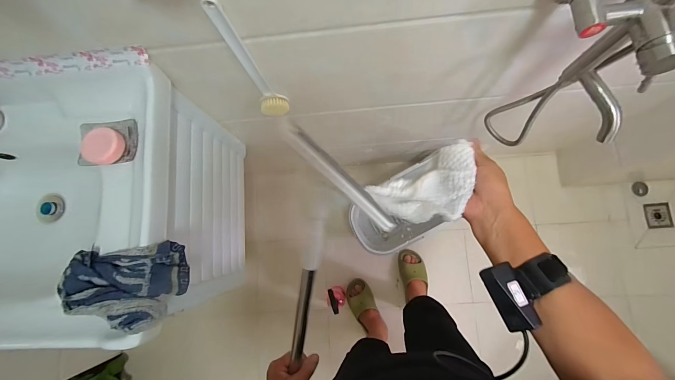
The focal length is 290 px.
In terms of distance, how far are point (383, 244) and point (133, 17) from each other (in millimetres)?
1123

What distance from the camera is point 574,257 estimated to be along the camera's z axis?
1266 millimetres

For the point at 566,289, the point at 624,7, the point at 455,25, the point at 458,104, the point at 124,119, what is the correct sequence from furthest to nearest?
the point at 458,104, the point at 124,119, the point at 455,25, the point at 624,7, the point at 566,289

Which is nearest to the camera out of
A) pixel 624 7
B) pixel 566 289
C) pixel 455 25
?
pixel 566 289

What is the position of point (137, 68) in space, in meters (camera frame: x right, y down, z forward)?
(-0.346, -0.211, 0.509)

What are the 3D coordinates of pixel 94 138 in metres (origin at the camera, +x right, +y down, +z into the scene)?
(-0.428, -0.090, 0.518)

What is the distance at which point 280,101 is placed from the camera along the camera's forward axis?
679mm

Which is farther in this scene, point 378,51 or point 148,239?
point 378,51

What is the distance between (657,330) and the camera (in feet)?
4.099

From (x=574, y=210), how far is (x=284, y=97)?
1.340m

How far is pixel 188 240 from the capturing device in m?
0.627

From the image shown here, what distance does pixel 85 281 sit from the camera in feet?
1.567

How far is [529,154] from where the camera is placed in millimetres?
1312

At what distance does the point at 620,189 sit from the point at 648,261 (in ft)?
1.086

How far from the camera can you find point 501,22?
0.486 metres

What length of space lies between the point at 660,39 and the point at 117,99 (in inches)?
32.20

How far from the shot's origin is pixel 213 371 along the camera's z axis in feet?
4.177

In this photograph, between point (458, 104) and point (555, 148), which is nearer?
point (458, 104)

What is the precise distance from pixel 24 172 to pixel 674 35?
128.0 cm

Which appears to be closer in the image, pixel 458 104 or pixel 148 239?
pixel 148 239

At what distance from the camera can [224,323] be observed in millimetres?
1275

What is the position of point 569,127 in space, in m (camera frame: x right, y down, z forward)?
(0.963, -0.260, 1.222)

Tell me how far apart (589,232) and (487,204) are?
127.8 centimetres
